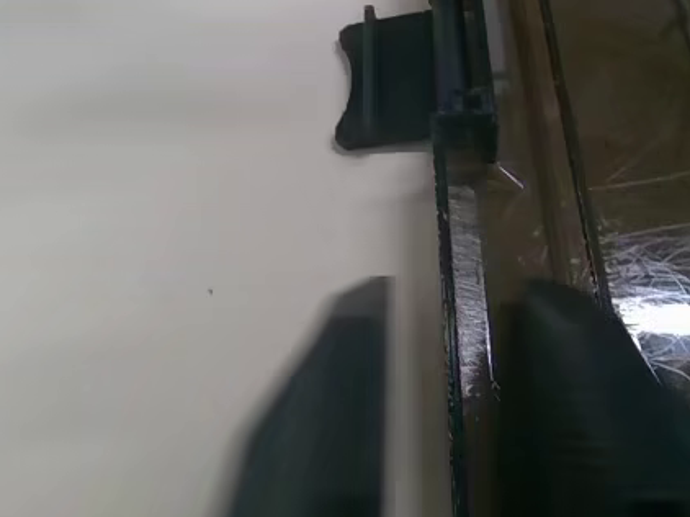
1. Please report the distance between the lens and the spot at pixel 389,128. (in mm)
117
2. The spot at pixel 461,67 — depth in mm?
110
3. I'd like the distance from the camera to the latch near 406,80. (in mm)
120
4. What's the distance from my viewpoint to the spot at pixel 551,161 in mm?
107
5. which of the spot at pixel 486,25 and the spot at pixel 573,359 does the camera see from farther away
spot at pixel 486,25
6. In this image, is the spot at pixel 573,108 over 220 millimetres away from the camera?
no
